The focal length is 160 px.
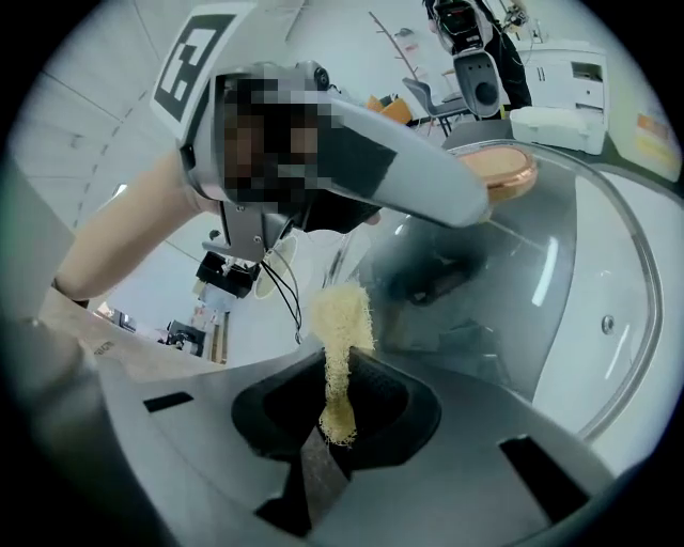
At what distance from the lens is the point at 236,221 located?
0.341 feet

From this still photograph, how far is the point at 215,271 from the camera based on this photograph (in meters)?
2.641

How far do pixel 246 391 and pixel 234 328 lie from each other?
3509 millimetres

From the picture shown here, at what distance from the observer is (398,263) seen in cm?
15.6

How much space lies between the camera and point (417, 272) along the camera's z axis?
138 millimetres

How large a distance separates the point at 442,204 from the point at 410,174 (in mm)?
22

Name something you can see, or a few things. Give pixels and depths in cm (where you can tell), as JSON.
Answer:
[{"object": "glass", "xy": [534, 266]}, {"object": "yellow scrubbing cloth", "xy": [340, 342], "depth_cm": 8.0}]

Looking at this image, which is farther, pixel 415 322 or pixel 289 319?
pixel 289 319

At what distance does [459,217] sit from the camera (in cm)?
6.9

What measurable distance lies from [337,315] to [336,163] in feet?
0.242

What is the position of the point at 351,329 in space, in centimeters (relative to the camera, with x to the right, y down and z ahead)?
(0.6, 3.3, 8.5)

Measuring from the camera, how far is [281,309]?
1.815 meters

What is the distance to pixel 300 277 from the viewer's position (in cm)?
138.0

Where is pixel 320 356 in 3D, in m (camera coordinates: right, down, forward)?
(-0.010, 0.043, 0.073)

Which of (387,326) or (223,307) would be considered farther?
(223,307)

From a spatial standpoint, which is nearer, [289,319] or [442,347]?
[442,347]

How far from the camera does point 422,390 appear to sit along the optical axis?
0.138 feet

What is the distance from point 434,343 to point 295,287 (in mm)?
1311
